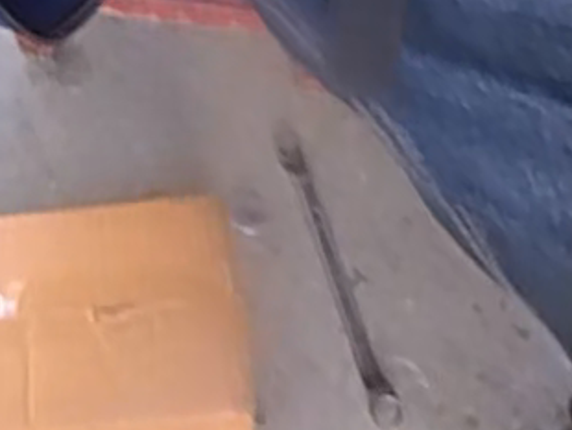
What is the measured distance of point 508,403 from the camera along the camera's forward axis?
0.85m

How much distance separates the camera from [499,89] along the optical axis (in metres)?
0.47

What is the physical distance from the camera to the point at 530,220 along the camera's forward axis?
1.525ft

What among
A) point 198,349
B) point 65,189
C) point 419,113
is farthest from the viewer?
point 65,189

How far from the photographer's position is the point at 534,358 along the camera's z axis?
859 mm

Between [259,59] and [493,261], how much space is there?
44.1 cm

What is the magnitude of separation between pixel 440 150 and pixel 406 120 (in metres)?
0.02

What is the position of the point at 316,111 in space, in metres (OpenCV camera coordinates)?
(0.023, -0.078, 0.890)

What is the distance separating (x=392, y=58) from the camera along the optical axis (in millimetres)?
485

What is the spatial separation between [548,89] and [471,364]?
0.42m

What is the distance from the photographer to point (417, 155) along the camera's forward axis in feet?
1.62

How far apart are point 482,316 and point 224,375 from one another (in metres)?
0.24

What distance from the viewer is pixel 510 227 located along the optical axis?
0.47m

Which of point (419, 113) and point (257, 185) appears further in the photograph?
point (257, 185)

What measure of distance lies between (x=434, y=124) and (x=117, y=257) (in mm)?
313

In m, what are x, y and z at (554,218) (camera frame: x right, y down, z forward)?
(0.102, 0.001, 0.459)

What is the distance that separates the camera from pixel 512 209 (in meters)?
0.47

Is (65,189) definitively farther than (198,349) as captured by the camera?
Yes

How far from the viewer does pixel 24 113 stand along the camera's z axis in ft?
2.81

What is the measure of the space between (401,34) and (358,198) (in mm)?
405

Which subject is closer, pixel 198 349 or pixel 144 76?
pixel 198 349

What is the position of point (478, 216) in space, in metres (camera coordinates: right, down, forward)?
(0.077, 0.001, 0.484)

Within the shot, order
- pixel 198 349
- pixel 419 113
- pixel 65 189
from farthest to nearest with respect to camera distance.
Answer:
1. pixel 65 189
2. pixel 198 349
3. pixel 419 113
